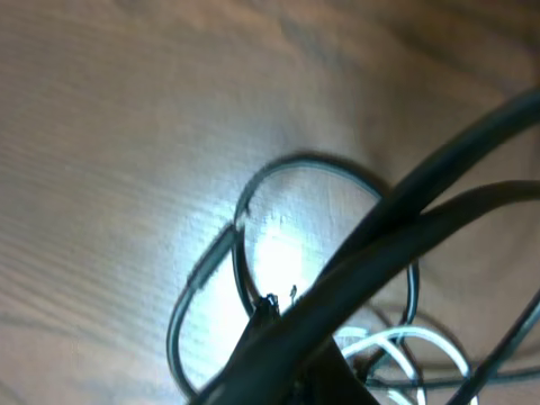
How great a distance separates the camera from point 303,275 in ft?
0.58

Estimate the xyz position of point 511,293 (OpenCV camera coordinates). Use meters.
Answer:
(0.107, 0.040, 0.159)

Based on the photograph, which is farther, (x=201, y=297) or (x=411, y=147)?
(x=201, y=297)

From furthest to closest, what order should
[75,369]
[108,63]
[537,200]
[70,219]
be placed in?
[75,369] → [70,219] → [108,63] → [537,200]

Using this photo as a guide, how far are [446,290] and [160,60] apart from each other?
6.63 inches

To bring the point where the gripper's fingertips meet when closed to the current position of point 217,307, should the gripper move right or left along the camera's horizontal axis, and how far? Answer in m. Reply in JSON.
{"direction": "left", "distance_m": 0.029}

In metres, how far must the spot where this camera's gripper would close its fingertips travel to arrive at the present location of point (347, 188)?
0.09

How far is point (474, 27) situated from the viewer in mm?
138

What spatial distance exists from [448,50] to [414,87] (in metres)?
0.02

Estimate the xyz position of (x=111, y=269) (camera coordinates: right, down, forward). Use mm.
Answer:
(-86, 37, 201)

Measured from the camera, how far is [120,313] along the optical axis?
207 millimetres

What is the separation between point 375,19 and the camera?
0.14 m

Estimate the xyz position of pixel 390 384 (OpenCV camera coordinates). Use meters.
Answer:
(0.061, 0.091, 0.181)

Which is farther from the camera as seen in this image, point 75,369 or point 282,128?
point 75,369

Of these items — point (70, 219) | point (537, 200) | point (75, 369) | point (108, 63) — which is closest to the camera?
point (537, 200)

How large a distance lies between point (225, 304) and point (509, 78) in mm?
163

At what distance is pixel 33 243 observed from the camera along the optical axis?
209mm

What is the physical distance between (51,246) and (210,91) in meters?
0.13

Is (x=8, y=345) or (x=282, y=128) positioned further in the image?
(x=8, y=345)

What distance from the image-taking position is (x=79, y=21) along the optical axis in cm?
17.2

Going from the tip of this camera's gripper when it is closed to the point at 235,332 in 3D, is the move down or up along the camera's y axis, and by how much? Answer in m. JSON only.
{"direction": "down", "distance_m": 0.034}

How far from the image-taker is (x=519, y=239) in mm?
153

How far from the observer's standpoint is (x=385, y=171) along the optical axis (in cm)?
15.8

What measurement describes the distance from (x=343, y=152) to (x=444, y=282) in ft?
0.25

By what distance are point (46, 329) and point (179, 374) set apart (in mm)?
87

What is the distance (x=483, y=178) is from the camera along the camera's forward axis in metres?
0.15

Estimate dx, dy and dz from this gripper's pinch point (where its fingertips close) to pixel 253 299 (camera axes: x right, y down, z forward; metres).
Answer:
(-0.010, 0.015, 0.092)
